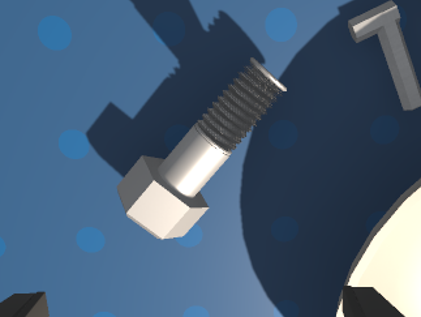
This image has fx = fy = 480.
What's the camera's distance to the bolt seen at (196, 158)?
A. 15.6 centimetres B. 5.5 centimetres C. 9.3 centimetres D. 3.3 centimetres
A.
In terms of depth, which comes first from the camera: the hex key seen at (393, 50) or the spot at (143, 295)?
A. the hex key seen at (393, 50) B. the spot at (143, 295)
A.
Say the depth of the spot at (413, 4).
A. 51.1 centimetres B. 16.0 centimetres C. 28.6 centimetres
B.
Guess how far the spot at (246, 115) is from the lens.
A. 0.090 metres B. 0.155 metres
B.
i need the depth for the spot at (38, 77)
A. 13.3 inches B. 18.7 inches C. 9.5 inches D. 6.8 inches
D.
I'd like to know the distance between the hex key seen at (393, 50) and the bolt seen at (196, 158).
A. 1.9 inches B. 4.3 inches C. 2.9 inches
C.
